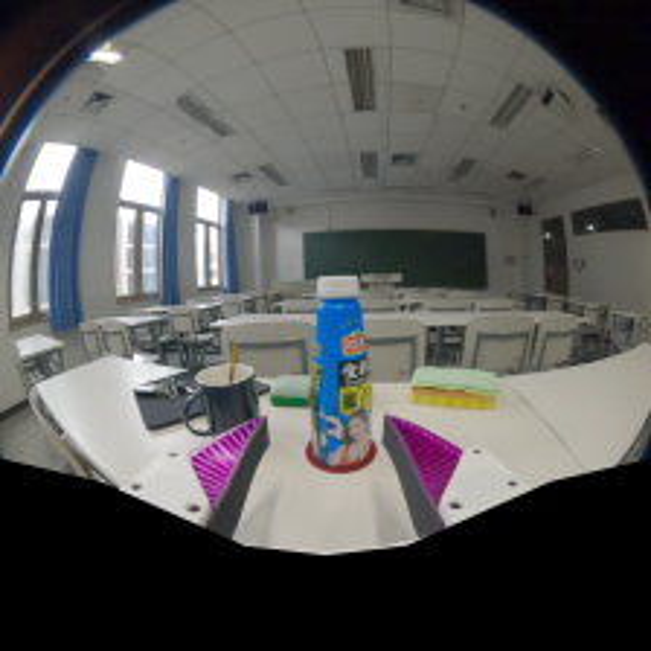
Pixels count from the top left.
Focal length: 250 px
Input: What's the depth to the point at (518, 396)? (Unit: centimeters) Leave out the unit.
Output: 48.9
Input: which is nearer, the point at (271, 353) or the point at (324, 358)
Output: point at (324, 358)
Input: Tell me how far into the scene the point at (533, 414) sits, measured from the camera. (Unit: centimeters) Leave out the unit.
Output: 39.5
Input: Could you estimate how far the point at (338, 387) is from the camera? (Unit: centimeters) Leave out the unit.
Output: 31.1
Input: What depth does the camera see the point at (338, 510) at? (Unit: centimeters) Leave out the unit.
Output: 26.5
